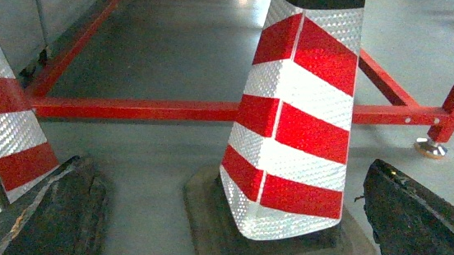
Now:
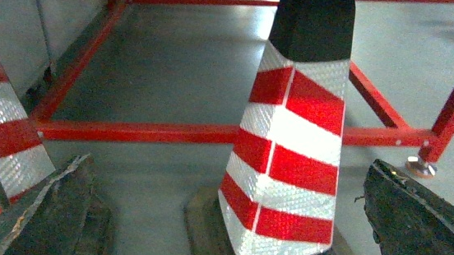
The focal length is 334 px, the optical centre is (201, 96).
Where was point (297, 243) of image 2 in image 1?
[304, 216]
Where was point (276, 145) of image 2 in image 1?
[283, 104]
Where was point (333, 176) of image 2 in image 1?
[344, 142]
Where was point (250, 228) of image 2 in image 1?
[254, 199]
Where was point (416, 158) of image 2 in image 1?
[425, 139]
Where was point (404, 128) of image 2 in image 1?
[413, 106]
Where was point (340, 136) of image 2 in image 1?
[352, 97]
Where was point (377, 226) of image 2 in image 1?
on the gripper
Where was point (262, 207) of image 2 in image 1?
[268, 175]
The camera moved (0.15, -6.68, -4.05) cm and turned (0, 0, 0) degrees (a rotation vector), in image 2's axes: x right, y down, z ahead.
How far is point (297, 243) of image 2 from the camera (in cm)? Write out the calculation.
Match in image 1: (304, 216)
Lens distortion: small
With the camera's turn undone = (304, 216) rotated by (0, 0, 0) degrees = (304, 216)
Disparity in y = 216 - 243 = -27 px
Pixels from centre = 216 - 96 = 120 px
Depth = (focal length * move down - pixels from centre * move ahead) / disparity = (334 * (-6.68) - 120 * (-4.05)) / (-27) = (-2231.12 - (-486)) / (-27) = -1745.12 / (-27) = 64.6 cm
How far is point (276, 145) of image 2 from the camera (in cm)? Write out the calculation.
Match in image 1: (283, 104)
Lens distortion: small
With the camera's turn undone = (283, 104) rotated by (0, 0, 0) degrees = (283, 104)
Disparity in y = 104 - 145 = -41 px
Pixels from centre = 104 - 96 = 8 px
Depth = (focal length * move down - pixels from centre * move ahead) / disparity = (334 * (-6.68) - 8 * (-4.05)) / (-41) = (-2231.12 - (-32.4)) / (-41) = -2198.72 / (-41) = 53.6 cm
